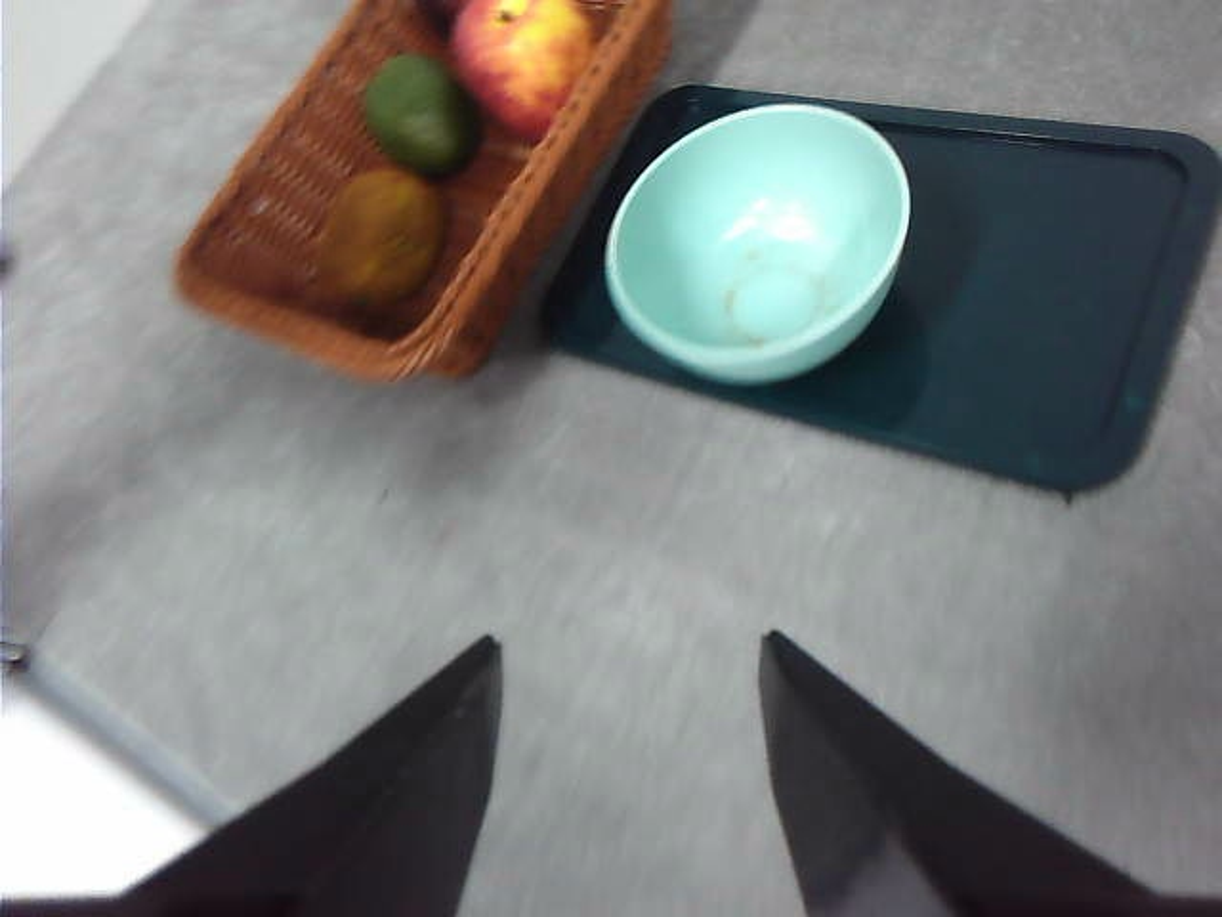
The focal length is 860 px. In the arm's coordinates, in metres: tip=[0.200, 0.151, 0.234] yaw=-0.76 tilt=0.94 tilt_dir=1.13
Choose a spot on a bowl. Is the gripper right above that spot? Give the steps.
Bowl: pixel (758, 237)
Where the gripper would land: (866, 820)
Error right in the image: about -0.015 m
Error up in the image: about 0.245 m
Image right, in the arm's axes = (cos(yaw), sin(yaw)) = (cos(-0.76), sin(-0.76)) = (0.725, -0.689)
Image up, in the arm's axes = (-sin(yaw), cos(yaw)) = (0.689, 0.725)
Move = error right * image right + error up * image up = -0.015 * (0.725, -0.689) + 0.245 * (0.689, 0.725) = (0.158, 0.188) m
Target = tip + move = (0.200, 0.151) + (0.158, 0.188) = (0.358, 0.339) m
Length of the move = sqrt(0.158^2 + 0.188^2) = 0.246 m
Lined up (within 0.02 m)? 0.246 >= 0.02, so no
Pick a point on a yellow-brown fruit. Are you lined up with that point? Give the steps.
Yellow-brown fruit: pixel (379, 234)
Where the gripper would land: (866, 820)
Error right in the image: about -0.201 m
Error up in the image: about 0.275 m
Image right, in the arm's axes = (cos(yaw), sin(yaw)) = (cos(-0.76), sin(-0.76)) = (0.725, -0.689)
Image up, in the arm's axes = (-sin(yaw), cos(yaw)) = (0.689, 0.725)
Move = error right * image right + error up * image up = -0.201 * (0.725, -0.689) + 0.275 * (0.689, 0.725) = (0.044, 0.338) m
Target = tip + move = (0.200, 0.151) + (0.044, 0.338) = (0.244, 0.489) m
Length of the move = sqrt(0.044^2 + 0.338^2) = 0.341 m
Lined up (within 0.02 m)? 0.341 >= 0.02, so no
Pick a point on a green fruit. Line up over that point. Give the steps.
Green fruit: pixel (422, 113)
Where the gripper would land: (866, 820)
Error right in the image: about -0.175 m
Error up in the image: about 0.340 m
Image right, in the arm's axes = (cos(yaw), sin(yaw)) = (cos(-0.76), sin(-0.76)) = (0.725, -0.689)
Image up, in the arm's axes = (-sin(yaw), cos(yaw)) = (0.689, 0.725)
Move = error right * image right + error up * image up = -0.175 * (0.725, -0.689) + 0.340 * (0.689, 0.725) = (0.107, 0.367) m
Target = tip + move = (0.200, 0.151) + (0.107, 0.367) = (0.307, 0.518) m
Length of the move = sqrt(0.107^2 + 0.367^2) = 0.382 m
Already lined up (within 0.02 m)? 0.382 >= 0.02, so no
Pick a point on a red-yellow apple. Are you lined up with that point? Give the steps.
Red-yellow apple: pixel (518, 50)
Where the gripper would land: (866, 820)
Error right in the image: about -0.110 m
Error up in the image: about 0.338 m
Image right, in the arm's axes = (cos(yaw), sin(yaw)) = (cos(-0.76), sin(-0.76)) = (0.725, -0.689)
Image up, in the arm's axes = (-sin(yaw), cos(yaw)) = (0.689, 0.725)
Move = error right * image right + error up * image up = -0.110 * (0.725, -0.689) + 0.338 * (0.689, 0.725) = (0.153, 0.321) m
Target = tip + move = (0.200, 0.151) + (0.153, 0.321) = (0.353, 0.472) m
Length of the move = sqrt(0.153^2 + 0.321^2) = 0.356 m
Lined up (within 0.02 m)? 0.356 >= 0.02, so no
